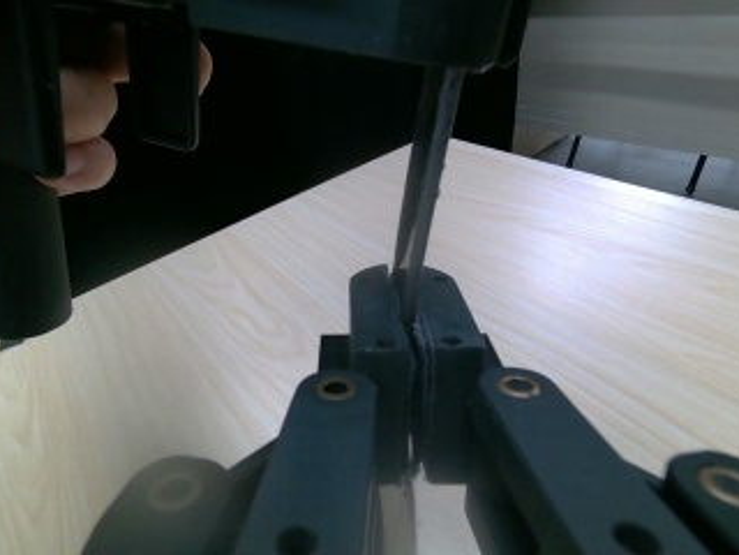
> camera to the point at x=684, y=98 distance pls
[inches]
It's roughly 51.6 inches from the lens.
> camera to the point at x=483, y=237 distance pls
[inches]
It's roughly 17.6 inches from the lens.
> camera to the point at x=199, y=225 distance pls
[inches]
It's roughly 37.6 inches from the lens.
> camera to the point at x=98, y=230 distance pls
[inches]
It's roughly 34.6 inches from the lens.
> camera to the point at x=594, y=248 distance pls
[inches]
It's roughly 16.0 inches from the lens.
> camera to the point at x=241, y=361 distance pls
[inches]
It's roughly 14.3 inches from the lens.
